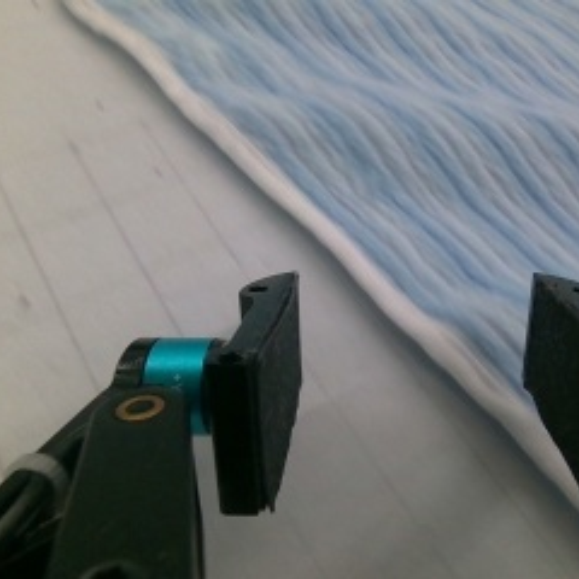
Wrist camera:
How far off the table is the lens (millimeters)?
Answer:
The camera is at 108 millimetres.
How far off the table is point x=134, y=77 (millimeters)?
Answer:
It's 0 millimetres up.
